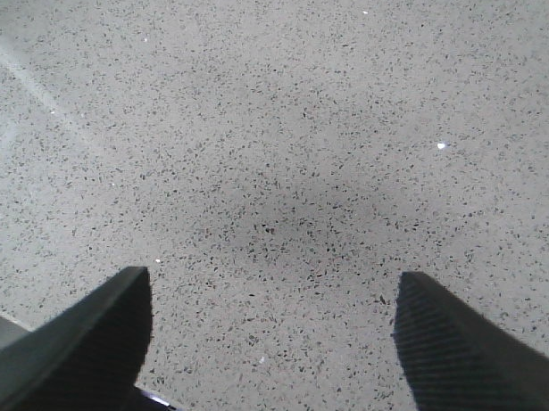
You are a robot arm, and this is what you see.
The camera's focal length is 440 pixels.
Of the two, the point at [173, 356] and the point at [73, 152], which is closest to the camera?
The point at [173, 356].
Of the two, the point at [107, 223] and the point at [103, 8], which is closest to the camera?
The point at [107, 223].
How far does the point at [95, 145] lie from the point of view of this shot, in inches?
12.9 inches.
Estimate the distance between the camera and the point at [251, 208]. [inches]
11.9 inches.
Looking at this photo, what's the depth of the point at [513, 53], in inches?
13.1 inches.
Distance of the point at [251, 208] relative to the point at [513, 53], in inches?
9.1 inches.
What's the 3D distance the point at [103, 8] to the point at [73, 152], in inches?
5.3 inches.
